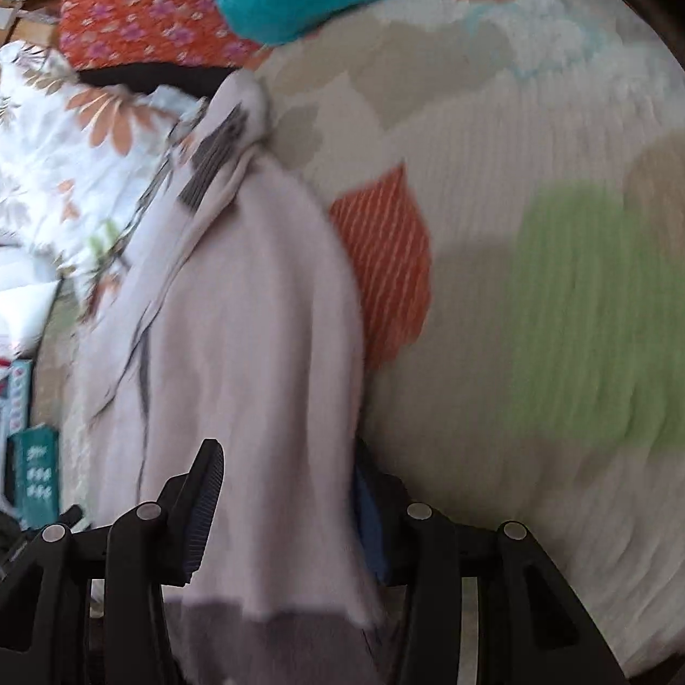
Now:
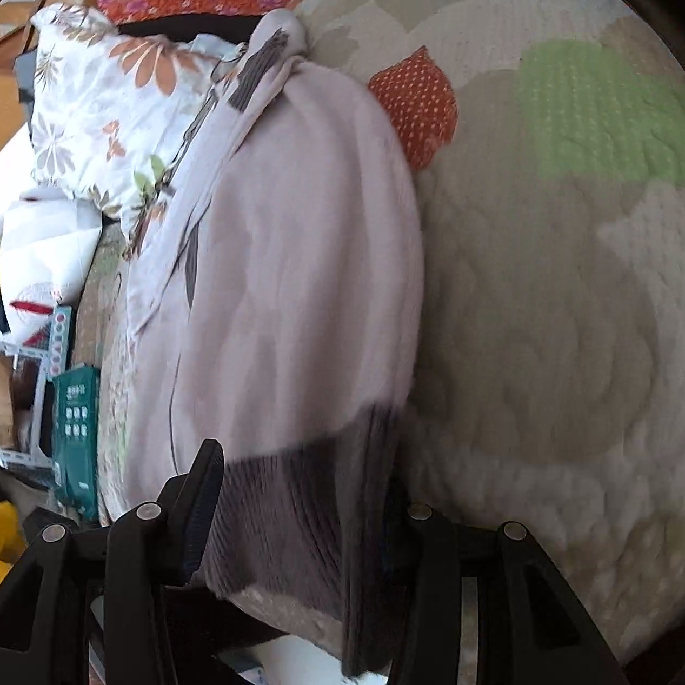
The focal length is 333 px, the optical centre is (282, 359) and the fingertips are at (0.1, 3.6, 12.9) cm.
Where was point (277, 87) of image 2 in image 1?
[229, 193]
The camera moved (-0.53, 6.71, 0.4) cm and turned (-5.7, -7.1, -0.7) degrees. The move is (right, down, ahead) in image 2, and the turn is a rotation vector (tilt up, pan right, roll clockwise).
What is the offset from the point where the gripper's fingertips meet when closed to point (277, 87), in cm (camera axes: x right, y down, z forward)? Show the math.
Match in image 1: (229, 193)
Lens distortion: too large to triangulate
Depth by eye: about 17.5 cm
Right of the camera: about -0.4 cm
Down from the camera: about -19.1 cm
Offset = (right, down, depth) - fingertips = (-0.4, -19.1, 17.5) - (0.1, 3.6, 12.9) = (-0.5, -22.7, 4.6) cm
Between the fingers? no
